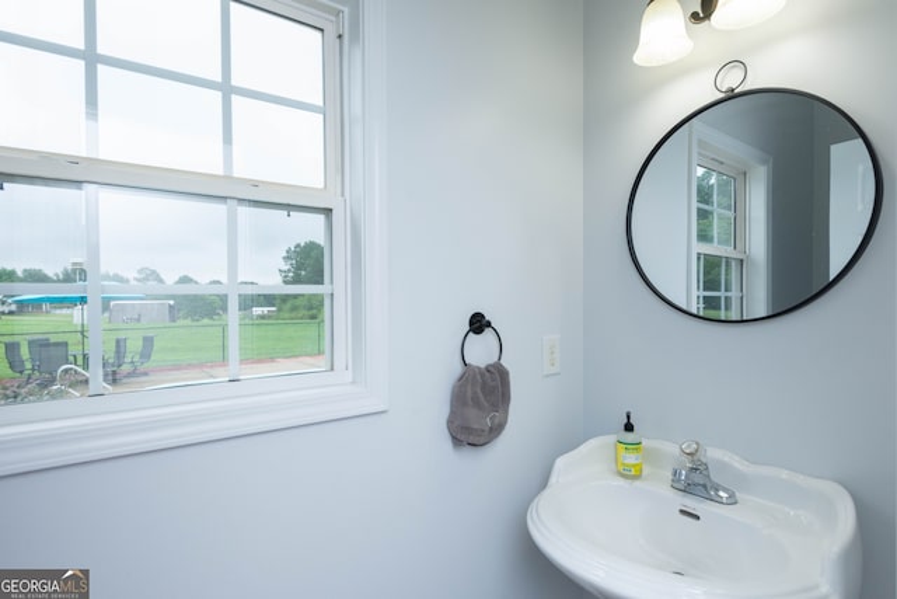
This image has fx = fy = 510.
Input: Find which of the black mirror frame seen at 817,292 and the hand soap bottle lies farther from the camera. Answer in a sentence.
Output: The farther one is the hand soap bottle.
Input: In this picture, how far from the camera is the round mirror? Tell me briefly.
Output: Depth: 1.33m.
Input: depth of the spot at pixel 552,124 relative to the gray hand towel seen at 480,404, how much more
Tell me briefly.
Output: 0.24m, approximately.
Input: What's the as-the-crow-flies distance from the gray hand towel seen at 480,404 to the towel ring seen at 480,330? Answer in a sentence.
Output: It comes to 0.20m.
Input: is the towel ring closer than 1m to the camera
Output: no
